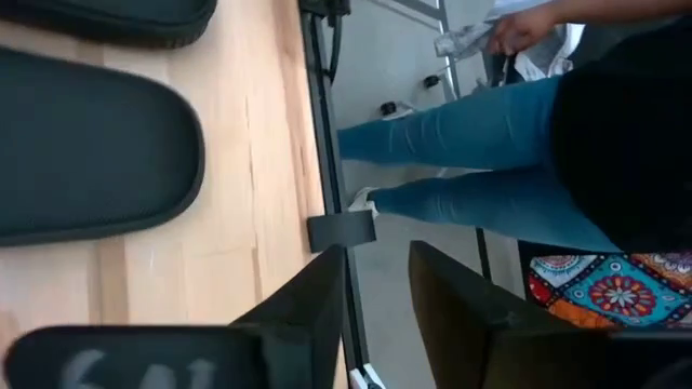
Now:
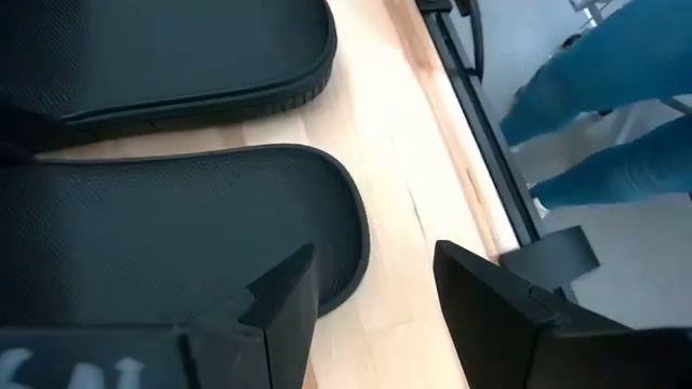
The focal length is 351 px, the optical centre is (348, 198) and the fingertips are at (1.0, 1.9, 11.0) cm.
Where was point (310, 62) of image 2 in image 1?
[188, 13]
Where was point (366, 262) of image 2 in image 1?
[195, 193]
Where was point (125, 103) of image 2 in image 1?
out of view
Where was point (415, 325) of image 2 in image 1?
[228, 255]
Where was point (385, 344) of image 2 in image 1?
[200, 266]
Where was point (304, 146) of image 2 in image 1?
[164, 84]
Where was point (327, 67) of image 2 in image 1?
[202, 23]
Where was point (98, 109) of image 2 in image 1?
out of view
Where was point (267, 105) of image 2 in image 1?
[134, 36]
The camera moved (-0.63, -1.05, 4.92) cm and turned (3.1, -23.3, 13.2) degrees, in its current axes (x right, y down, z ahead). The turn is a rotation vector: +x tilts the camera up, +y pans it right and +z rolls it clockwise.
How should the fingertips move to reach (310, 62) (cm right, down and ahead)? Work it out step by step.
Match in image 1: (188, 13)
Lens distortion: small
Corrected for the turn = (188, 13) rotated by (-3.1, 23.3, -13.2) degrees = (311, 75)
Parallax in y = 75 - 62 = 13 px
Pixels from centre = 75 - 198 = -123 px
Depth = (focal length × move down - pixels from centre × move ahead) / parallax = (351 × (-1.05) - (-123) × 4.92) / 13 = (-368.55 - (-605.16)) / 13 = 236.61 / 13 = 18.2 cm
Right of the camera = (x - centre x) × depth / focal length = (310 - 348) × 18.2 / 351 = -2.0 cm
Down from the camera = (y - centre y) × depth / focal length = (62 - 198) × 18.2 / 351 = -7.1 cm
Offset = (right, down, depth) - fingertips = (-2.0, -7.1, 18.2) - (1.0, 1.9, 11.0) = (-3.0, -9.0, 7.2) cm
Between the fingers? no
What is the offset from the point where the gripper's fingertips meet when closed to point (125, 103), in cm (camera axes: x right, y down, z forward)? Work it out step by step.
Match in image 1: out of view, so can't triangulate
Depth by eye ≈ 16.8 cm
Right of the camera = (x - centre x) × depth / focal length = (125 - 348) × 16.8 / 351 = -10.7 cm
Down from the camera = (y - centre y) × depth / focal length = (103 - 198) × 16.8 / 351 = -4.5 cm
Offset = (right, down, depth) - fingertips = (-10.7, -4.5, 16.8) - (1.0, 1.9, 11.0) = (-11.7, -6.4, 5.8) cm
Between the fingers? no
